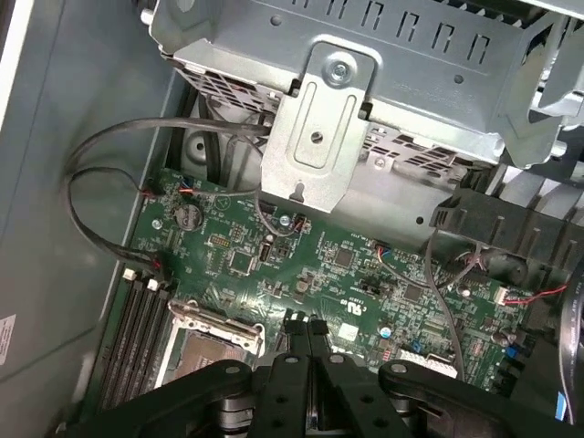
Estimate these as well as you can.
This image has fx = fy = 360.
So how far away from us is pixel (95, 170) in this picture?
Approximately 20.9cm.

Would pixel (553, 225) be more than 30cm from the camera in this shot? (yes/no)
No

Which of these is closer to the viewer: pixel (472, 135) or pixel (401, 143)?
I'd say pixel (472, 135).

